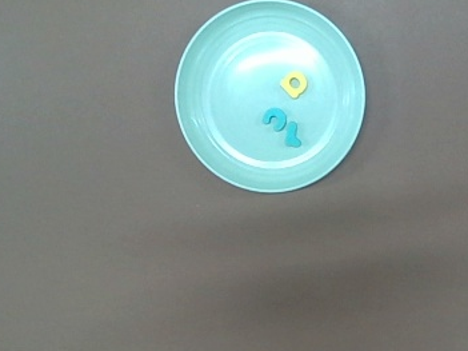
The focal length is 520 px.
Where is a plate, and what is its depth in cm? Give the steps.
Pixel: (268, 79)
Edge pixels: (175, 95), (364, 95)
Size in the image = 364 - 175 = 189 px
Actual size ≈ 19.7 cm
Depth = focal length × actual size / size in the image = 520 × 19.7 / 189 = 54.2 cm
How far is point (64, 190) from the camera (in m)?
0.588
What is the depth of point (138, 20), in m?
0.549
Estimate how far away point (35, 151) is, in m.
0.581
